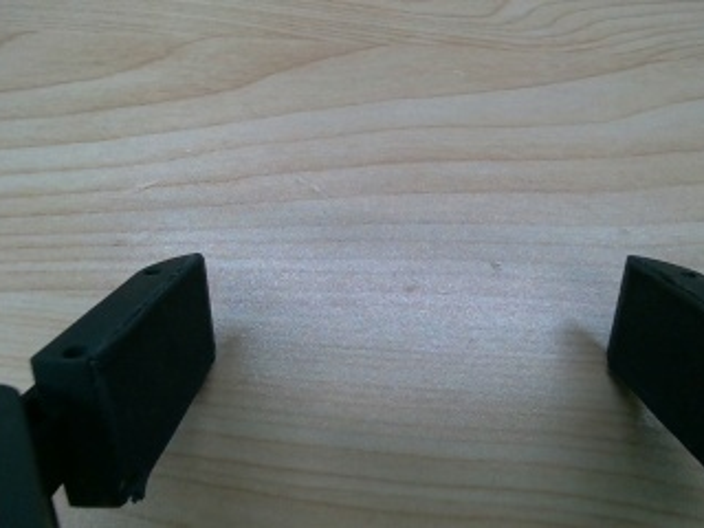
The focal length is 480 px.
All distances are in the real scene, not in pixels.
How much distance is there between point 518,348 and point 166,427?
0.230 feet

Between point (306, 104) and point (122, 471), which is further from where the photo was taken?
point (306, 104)

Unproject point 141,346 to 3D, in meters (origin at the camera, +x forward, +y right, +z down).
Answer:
(0.068, -0.029, 0.012)

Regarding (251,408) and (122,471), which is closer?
(122,471)

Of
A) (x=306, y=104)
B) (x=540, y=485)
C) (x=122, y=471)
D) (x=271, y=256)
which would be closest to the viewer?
(x=122, y=471)

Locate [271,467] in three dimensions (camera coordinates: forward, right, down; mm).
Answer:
(93, -15, 39)

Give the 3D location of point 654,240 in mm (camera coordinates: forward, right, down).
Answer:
(112, 73, -6)

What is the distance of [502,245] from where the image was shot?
0.113 m

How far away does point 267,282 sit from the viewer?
11.0cm

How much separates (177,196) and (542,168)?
0.306 feet

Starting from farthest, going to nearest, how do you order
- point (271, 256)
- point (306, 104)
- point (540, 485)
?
point (306, 104) → point (271, 256) → point (540, 485)

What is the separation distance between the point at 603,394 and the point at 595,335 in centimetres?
1.3

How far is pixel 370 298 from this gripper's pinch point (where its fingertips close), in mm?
10

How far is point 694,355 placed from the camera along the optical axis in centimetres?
6.9

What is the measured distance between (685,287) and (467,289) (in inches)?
1.75

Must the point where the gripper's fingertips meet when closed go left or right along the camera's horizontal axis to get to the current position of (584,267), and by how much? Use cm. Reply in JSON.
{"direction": "right", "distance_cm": 4.1}

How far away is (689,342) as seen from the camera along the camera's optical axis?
69 millimetres

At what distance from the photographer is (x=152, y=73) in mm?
140

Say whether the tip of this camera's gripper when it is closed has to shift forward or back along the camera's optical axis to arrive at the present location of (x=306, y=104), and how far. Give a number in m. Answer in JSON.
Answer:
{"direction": "forward", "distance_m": 0.022}

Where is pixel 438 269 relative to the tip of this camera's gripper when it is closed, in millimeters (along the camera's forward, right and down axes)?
(-2, 7, -5)

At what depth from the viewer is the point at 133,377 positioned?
66mm

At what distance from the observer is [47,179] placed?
0.408ft

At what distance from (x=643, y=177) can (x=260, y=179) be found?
0.099 metres

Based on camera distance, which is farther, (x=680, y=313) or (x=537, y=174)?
(x=537, y=174)

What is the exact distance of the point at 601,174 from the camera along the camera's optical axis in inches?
4.77

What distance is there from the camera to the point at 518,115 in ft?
0.428

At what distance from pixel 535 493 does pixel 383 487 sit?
0.029m
